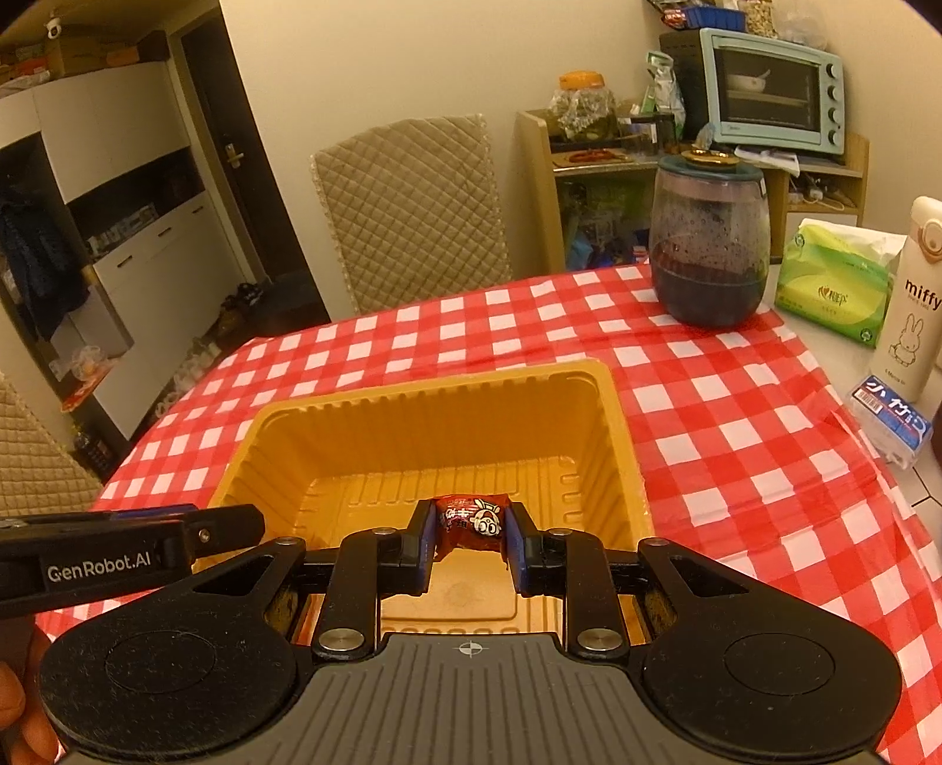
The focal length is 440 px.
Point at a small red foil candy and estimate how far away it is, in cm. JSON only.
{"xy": [469, 519], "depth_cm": 12.5}
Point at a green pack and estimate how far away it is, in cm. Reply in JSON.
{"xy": [832, 285], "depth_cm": 33.2}
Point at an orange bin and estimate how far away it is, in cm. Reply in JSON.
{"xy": [335, 466], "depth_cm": 34.3}
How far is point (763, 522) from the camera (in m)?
0.232
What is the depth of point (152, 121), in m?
1.725
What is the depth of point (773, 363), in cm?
33.0
